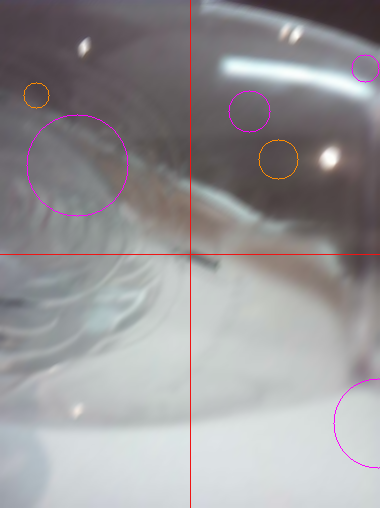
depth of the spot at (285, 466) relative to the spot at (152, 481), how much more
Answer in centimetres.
Around 4.4 centimetres deeper.

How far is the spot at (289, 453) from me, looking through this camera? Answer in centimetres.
Roughly 23.2 centimetres from the viewpoint.

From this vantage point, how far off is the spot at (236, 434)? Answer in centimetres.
Depth: 22.3 centimetres.

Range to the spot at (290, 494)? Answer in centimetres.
21.1 centimetres, roughly.

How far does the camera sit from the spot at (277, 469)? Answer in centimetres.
It's roughly 22.0 centimetres from the lens.

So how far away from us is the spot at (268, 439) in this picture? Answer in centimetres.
Looks like 23.2 centimetres.

